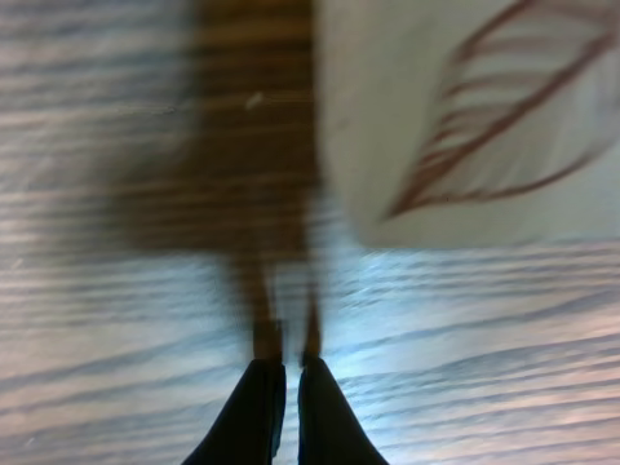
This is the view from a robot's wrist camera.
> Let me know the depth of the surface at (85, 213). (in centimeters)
7.3 cm
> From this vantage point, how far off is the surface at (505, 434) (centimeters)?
11.7 cm
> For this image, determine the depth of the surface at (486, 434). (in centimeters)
11.7 cm
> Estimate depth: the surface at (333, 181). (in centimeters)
7.3 cm
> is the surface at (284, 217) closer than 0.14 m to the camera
Yes
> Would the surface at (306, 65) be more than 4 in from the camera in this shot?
No
